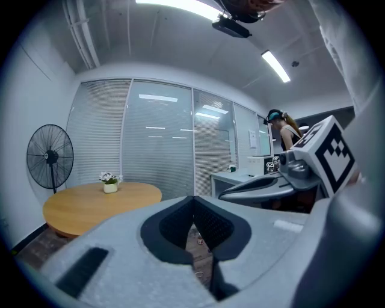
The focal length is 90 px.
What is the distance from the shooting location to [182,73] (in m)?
1.518

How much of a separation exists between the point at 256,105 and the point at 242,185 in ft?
11.936

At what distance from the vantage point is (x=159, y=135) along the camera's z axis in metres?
1.302

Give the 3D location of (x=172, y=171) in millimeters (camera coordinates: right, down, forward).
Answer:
(-301, 291, 1345)

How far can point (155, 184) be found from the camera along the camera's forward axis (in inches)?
48.48

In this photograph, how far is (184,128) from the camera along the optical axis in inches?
58.05

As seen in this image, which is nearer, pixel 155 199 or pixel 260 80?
pixel 155 199

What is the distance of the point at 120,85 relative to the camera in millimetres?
1055

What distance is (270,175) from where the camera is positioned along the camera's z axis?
0.433 feet

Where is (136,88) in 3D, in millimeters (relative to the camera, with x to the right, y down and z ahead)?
(-906, -1041, 1175)

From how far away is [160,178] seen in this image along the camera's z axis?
126.9 centimetres

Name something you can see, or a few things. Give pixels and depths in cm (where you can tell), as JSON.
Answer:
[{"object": "small flower pot", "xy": [110, 183], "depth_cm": 61.6}, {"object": "standing fan", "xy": [50, 158]}]

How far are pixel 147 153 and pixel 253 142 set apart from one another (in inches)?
102.34

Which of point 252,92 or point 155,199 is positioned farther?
point 252,92

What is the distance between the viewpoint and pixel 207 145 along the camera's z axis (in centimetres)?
163.3

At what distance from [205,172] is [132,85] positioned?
195.9 centimetres

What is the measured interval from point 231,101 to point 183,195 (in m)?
2.362

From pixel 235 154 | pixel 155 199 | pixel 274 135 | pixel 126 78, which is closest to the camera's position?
pixel 155 199
